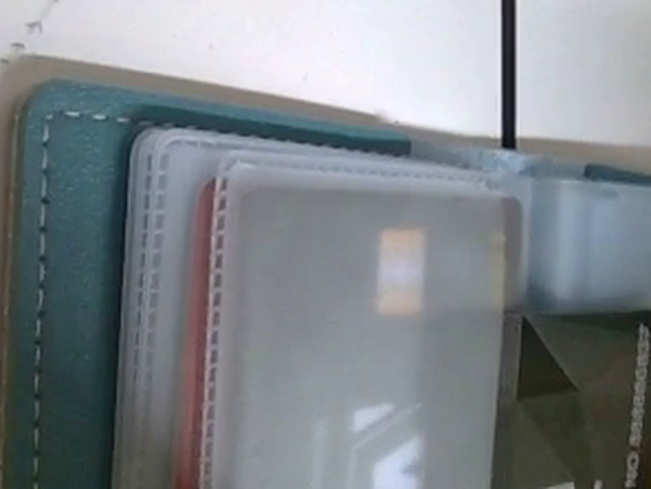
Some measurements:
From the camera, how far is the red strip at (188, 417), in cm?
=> Roughly 9.3 cm
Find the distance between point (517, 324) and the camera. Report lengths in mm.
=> Roughly 127 mm
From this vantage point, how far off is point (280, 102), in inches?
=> Roughly 4.5 in
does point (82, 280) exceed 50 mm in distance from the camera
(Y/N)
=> Y
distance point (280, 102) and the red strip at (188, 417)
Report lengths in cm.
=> Roughly 4.4 cm
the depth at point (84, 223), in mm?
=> Roughly 89 mm
